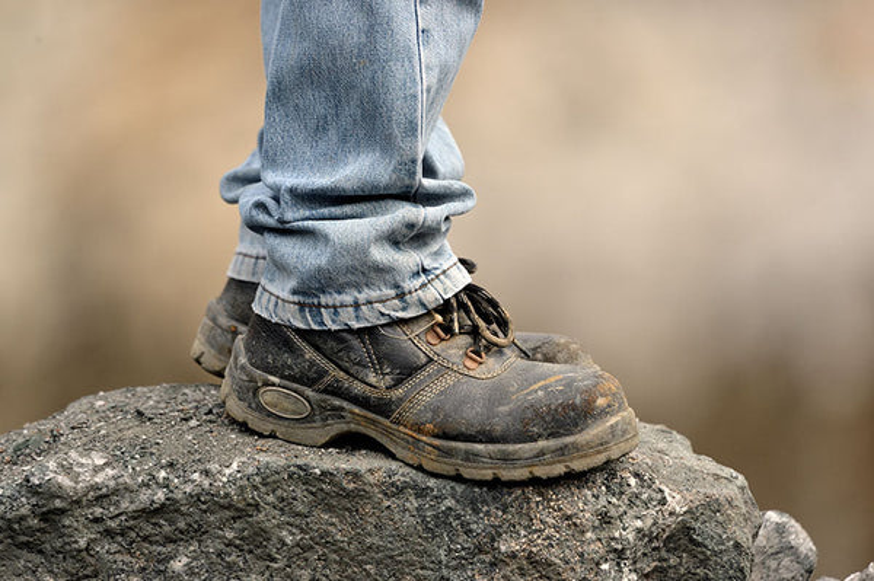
1. Estimate the actual length of the grey rubber outsole at <415, 444>. Use centimetres. Roughly is fine. Number only.
30
2. Not the length, the width: how wide is the leather work boot at <431, 392> in centimetres? Roughly is fine. Number only.
12
3. For this image, determine the depth of the leather work boot at <431, 392>. Use centimetres. Roughly is fine. Number only.
110
4. Give the true size of the leather work boot at <431, 392> along its longest axis. Use centimetres. Roughly is fine. Number only.
30
5. Along whichever side is longest, how long is the worn leather upper at <443, 379> in centimetres? Roughly is fine. Number only.
28
